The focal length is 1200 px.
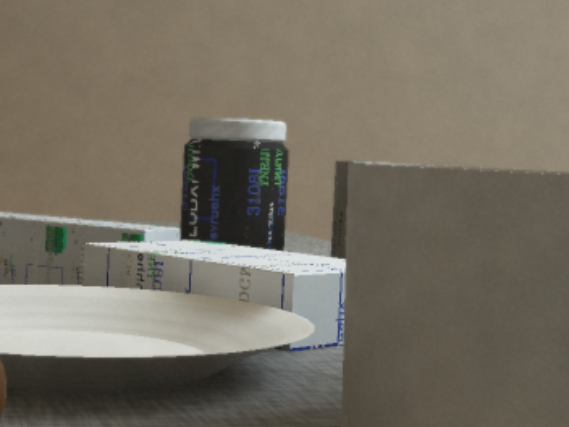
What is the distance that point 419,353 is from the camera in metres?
0.37

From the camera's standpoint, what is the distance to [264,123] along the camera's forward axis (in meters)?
0.82

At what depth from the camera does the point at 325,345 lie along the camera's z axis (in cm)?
60.7

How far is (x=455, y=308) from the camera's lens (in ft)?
1.19

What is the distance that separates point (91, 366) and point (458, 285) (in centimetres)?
15.0

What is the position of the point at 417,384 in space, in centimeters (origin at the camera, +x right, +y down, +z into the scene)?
(4.1, 5.2, 37.2)

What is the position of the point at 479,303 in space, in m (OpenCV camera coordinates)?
(0.057, 0.026, 0.356)

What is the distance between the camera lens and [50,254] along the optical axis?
0.77m

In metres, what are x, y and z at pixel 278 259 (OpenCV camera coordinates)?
(-0.003, 0.025, 0.659)

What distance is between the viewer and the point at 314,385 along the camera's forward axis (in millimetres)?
507

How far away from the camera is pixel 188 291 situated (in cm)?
63.7

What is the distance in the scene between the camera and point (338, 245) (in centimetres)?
91.0

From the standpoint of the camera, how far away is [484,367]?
1.169 ft
